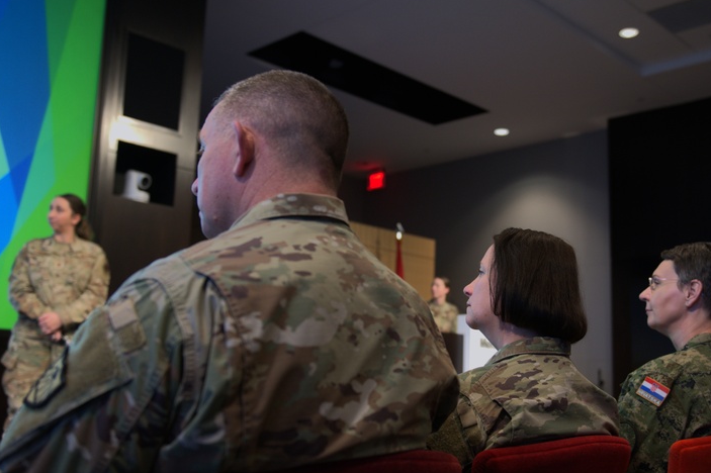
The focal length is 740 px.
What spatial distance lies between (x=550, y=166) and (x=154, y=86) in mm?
5689

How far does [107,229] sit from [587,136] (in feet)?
20.4

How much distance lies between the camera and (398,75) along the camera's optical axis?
760cm

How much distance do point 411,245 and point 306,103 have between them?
8486 millimetres

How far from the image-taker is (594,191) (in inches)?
342

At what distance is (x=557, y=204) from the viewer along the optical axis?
9023 millimetres

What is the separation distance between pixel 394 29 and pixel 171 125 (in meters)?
2.43

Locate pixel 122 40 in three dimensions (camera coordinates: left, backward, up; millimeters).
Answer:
(1457, -4750, 1228)

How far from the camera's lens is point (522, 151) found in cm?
953

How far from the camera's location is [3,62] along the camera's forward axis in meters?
4.39

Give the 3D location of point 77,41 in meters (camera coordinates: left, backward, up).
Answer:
(1.70, -4.65, 1.19)

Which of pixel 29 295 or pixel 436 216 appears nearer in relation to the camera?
pixel 29 295

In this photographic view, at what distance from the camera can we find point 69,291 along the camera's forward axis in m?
4.12

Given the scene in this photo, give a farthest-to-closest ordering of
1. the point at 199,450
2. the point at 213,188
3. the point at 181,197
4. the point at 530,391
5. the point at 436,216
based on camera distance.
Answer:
the point at 436,216 > the point at 181,197 > the point at 530,391 > the point at 213,188 > the point at 199,450

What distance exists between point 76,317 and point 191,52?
6.57ft

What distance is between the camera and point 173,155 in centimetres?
492

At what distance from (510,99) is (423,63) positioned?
4.27 feet

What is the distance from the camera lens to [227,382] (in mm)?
791

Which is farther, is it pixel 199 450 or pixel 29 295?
pixel 29 295

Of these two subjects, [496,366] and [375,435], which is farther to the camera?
[496,366]

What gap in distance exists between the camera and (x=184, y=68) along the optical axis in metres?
5.06

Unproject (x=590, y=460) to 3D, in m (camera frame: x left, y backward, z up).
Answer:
(-0.39, -1.19, -0.37)

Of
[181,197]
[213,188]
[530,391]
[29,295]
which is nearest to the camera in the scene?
[213,188]
